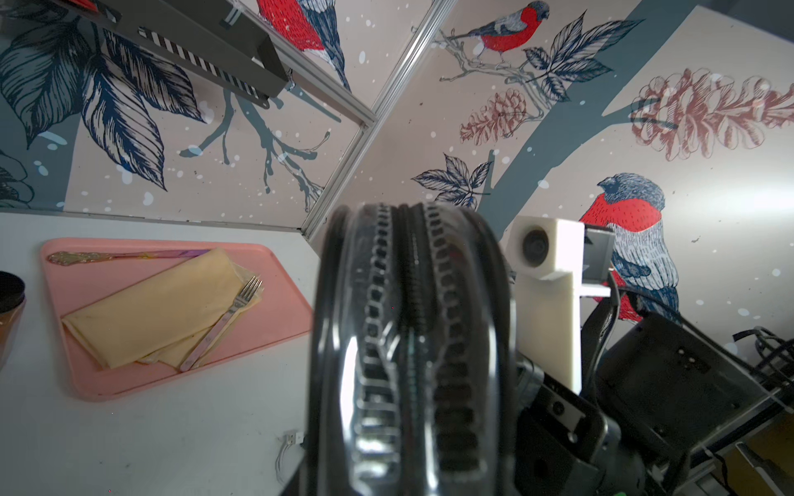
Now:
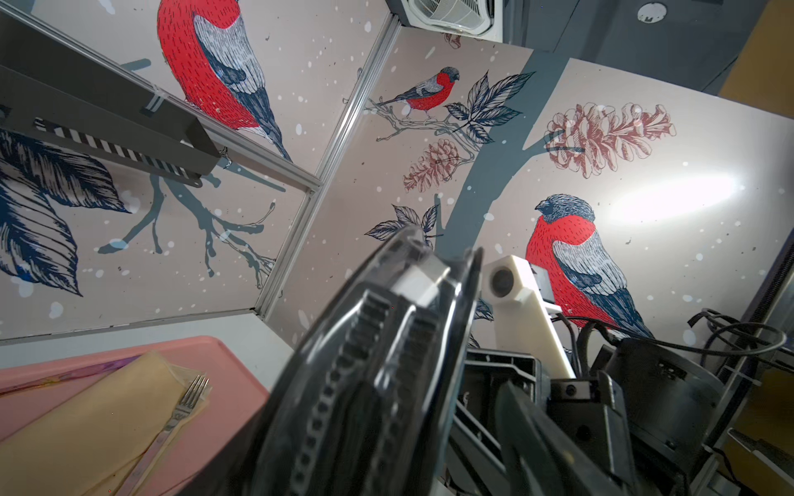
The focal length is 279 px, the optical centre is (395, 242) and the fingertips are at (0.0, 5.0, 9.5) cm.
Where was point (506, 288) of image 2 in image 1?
[538, 256]
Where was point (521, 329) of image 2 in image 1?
[540, 312]
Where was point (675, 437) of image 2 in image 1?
[668, 425]
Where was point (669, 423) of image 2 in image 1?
[666, 411]
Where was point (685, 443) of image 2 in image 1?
[678, 434]
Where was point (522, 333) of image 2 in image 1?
[540, 317]
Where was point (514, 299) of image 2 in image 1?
[544, 277]
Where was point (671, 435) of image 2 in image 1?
[664, 422]
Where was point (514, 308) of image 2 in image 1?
[541, 286]
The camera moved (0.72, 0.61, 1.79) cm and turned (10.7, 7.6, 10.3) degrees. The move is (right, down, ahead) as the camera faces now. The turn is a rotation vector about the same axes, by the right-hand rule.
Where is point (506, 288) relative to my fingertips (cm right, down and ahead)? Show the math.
Same point in image 1: (538, 256)
Lens distortion: small
Without the rotation = (538, 256) rotated by (-10.7, -7.6, -10.3) degrees = (501, 285)
Parallax in x = 501 − 506 = -5 px, too small to triangulate
Depth ≈ 20.3 cm
Right of the camera ≈ 8.1 cm
Down from the camera ≈ 3.1 cm
Offset = (right, down, depth) − fingertips = (8.1, 3.1, 20.3) − (0.0, 5.0, 9.5) = (8.1, -1.9, 10.8) cm
Between the fingers? no
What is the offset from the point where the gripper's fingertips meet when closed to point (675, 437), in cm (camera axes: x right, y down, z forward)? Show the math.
Same point in image 1: (668, 425)
Lens distortion: small, but non-square pixels can throw off triangulation
Depth ≈ 17.0 cm
Right of the camera ≈ 17.1 cm
Down from the camera ≈ 11.2 cm
Offset = (right, down, depth) − fingertips = (17.1, 11.2, 17.0) − (0.0, 5.0, 9.5) = (17.1, 6.2, 7.5) cm
Between the fingers? no
